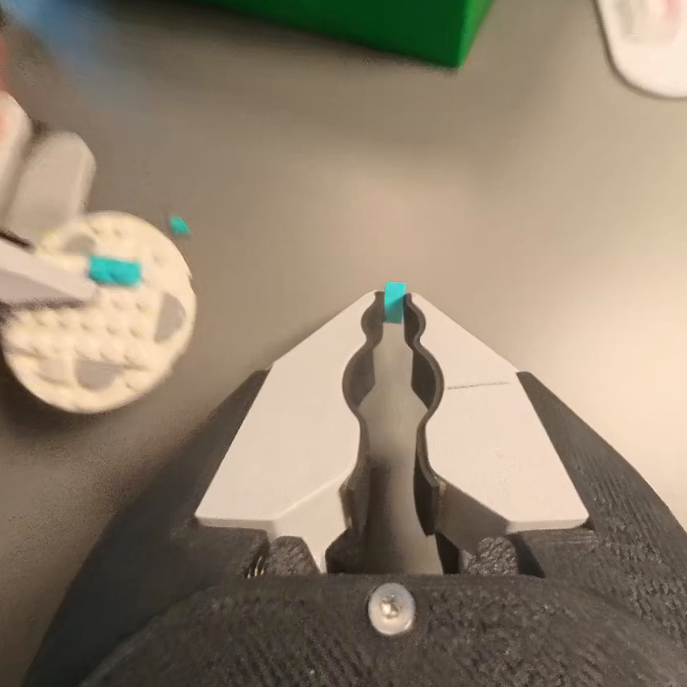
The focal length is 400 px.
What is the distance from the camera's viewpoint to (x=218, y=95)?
23.7 cm

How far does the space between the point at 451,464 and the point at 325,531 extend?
0.025 meters

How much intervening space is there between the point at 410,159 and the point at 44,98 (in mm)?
221

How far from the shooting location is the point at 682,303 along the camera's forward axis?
0.156 metres

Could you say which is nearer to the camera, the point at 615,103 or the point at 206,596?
the point at 206,596

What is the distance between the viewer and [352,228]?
0.196 metres

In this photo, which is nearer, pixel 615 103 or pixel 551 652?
pixel 551 652

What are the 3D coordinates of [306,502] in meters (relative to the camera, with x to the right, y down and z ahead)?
(-0.005, 0.026, 0.069)

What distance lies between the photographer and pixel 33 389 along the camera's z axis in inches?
5.59

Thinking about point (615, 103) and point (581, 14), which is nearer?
point (615, 103)

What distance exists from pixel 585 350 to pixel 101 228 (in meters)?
0.189

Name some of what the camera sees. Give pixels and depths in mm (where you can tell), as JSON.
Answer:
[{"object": "small teal plate", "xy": [393, 302]}, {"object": "round plate", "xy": [104, 314], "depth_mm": 136}, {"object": "grey tabletop", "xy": [588, 268], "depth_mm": 168}]

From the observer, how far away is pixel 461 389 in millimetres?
88

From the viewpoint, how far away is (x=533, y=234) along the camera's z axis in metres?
0.178

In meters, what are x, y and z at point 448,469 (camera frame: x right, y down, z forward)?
(0.020, 0.023, 0.071)

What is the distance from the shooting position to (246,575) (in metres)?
0.061

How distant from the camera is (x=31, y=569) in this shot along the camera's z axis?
17.5 cm

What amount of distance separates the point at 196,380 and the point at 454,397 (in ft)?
0.438
